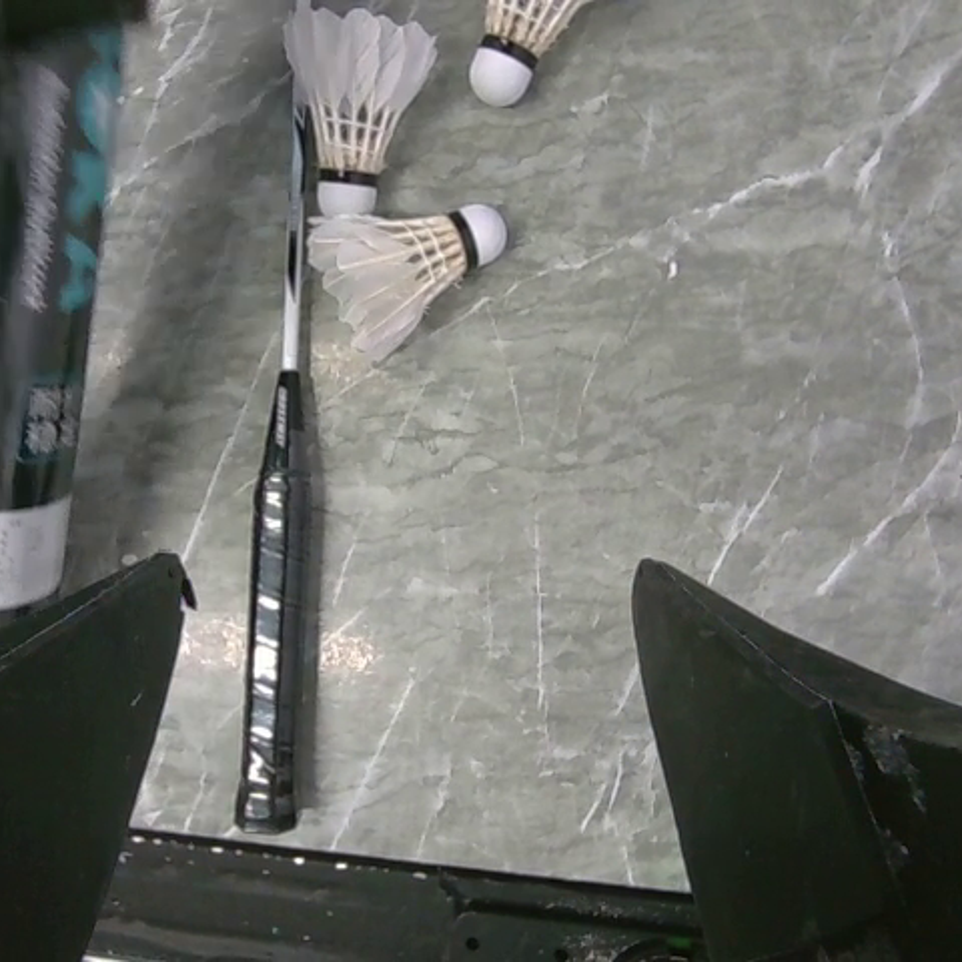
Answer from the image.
In 3D, how far are the fingertips from the shuttlecock near (361, 65) (mm)? Answer: 253 mm in a straight line.
Where does the long black tube near (5, 139) sit, left or right, with respect to the gripper? Answer: The long black tube near (5, 139)? left.
Forward gap along the gripper's axis between gripper tips and the long black tube near (5, 139) (mm)? Answer: It's 152 mm.
